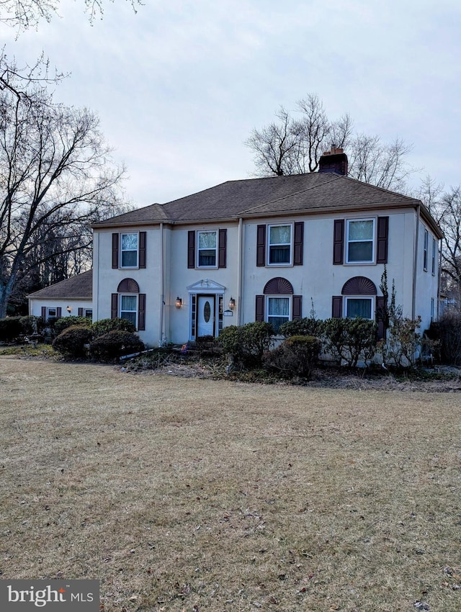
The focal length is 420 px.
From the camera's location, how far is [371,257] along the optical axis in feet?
44.8

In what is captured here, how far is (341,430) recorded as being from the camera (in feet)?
22.3

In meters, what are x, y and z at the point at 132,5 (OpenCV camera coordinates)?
(-1.05, -3.23, 4.51)

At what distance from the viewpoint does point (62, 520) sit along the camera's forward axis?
3.85 meters

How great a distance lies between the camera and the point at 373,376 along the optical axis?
12.0 m

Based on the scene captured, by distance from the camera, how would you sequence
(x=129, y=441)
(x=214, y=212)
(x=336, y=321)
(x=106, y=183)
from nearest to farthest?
(x=129, y=441) < (x=336, y=321) < (x=214, y=212) < (x=106, y=183)

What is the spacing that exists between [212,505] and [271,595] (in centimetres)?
134

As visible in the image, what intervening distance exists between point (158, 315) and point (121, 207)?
46.0ft

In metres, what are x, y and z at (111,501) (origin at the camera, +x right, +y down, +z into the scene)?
(-1.20, 1.97, 4.23)

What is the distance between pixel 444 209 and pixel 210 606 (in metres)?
37.4

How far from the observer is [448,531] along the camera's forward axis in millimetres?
3668

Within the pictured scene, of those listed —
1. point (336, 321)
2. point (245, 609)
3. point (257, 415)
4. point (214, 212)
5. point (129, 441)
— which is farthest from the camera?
point (214, 212)

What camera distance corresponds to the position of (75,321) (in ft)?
61.7

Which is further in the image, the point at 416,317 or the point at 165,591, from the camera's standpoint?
the point at 416,317

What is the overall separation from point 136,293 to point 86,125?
45.8ft

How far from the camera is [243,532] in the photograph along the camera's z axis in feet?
12.1

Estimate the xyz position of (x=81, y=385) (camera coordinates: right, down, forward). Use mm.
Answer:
(-3819, 2034, 10734)

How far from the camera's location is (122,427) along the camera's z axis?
6875 mm

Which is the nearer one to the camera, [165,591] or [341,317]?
[165,591]

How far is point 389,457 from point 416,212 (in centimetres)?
965

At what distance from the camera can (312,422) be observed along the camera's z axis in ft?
23.9

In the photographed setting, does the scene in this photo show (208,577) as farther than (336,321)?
No

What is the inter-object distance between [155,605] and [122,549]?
27.5 inches
